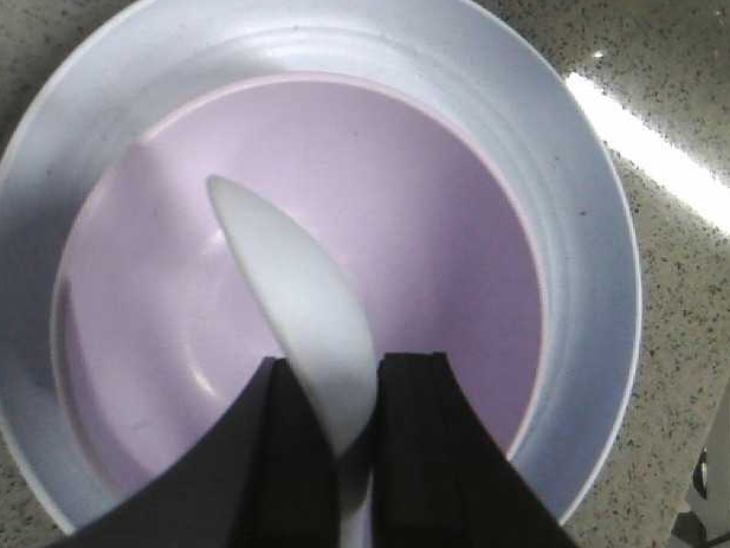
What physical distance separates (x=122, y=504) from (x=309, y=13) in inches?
7.73

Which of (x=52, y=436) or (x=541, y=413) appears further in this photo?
(x=541, y=413)

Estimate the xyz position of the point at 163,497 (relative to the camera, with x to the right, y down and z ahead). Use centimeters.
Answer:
(-2.4, 2.7, 7.1)

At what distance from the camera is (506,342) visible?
18.0 cm

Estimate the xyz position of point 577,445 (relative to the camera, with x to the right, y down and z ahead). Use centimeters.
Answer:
(7.8, 6.2, 22.0)

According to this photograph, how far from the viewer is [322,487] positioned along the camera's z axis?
80mm

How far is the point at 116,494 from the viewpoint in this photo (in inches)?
5.77

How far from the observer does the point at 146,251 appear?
0.573ft

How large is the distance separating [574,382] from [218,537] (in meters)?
0.192

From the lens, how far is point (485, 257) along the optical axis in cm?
18.6

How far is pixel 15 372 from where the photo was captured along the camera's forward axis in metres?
0.169

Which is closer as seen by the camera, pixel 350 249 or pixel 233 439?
pixel 233 439

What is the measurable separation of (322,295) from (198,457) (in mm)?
32

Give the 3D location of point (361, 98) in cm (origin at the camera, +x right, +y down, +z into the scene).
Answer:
(-0.1, -5.2, 17.2)

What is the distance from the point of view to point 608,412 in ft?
0.721

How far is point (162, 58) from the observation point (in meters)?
0.198

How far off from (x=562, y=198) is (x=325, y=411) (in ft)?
0.586

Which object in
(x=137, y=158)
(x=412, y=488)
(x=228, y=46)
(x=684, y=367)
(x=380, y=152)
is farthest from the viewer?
(x=684, y=367)

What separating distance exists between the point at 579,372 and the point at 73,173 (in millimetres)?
194

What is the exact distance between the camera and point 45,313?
181mm

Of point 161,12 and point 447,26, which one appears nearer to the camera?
point 161,12

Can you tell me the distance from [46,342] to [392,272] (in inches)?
4.48

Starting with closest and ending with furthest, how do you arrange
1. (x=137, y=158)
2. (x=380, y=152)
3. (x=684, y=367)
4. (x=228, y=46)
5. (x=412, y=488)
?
1. (x=412, y=488)
2. (x=137, y=158)
3. (x=380, y=152)
4. (x=228, y=46)
5. (x=684, y=367)
